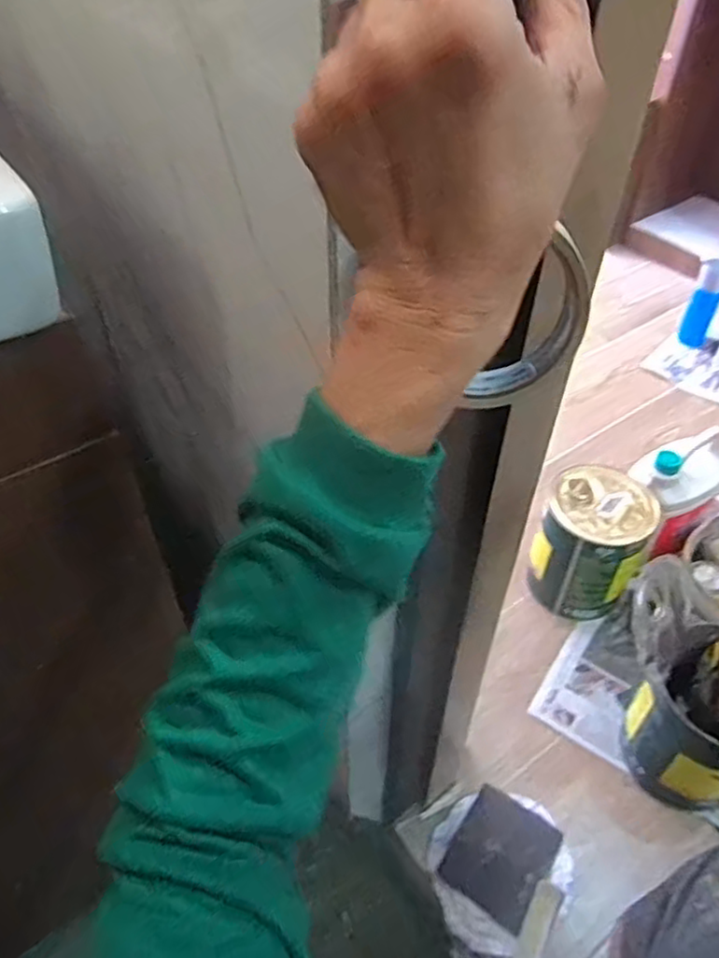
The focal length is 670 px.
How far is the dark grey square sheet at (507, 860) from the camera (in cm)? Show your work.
Opposite edges: (532, 810), (476, 906)
Real size ≈ 14.3 cm
Size in pixels = √((532 − 476)² + (906 − 810)²) = 111 px
Distance = focal length × real size / size in pixels = 670 × 14.3 / 111 = 86.3 cm
